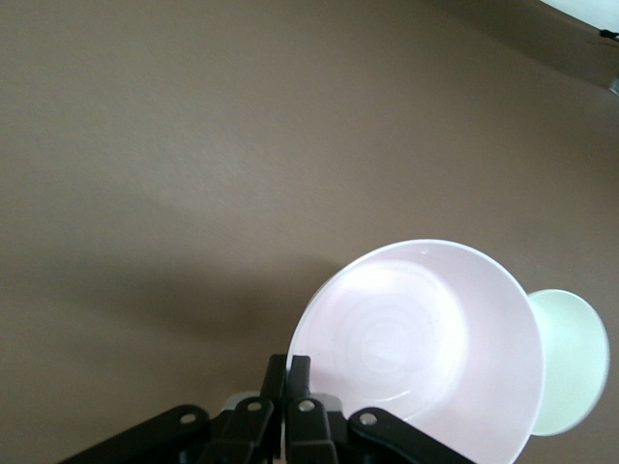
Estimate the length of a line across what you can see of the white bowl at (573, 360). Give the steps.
True span: about 12.4 cm
Opposite edges: (568, 292), (572, 428)
Span in pixels = sqrt((572 - 568)^2 + (428 - 292)^2) = 136 px
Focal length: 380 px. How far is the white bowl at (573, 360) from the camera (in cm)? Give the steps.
Depth = focal length * true span / span in pixels = 380 * 12.4 / 136 = 34.6 cm
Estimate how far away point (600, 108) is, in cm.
35.7
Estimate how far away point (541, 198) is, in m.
0.344
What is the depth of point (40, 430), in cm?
25.1
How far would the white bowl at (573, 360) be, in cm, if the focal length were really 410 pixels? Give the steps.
Depth = focal length * true span / span in pixels = 410 * 12.4 / 136 = 37.4 cm
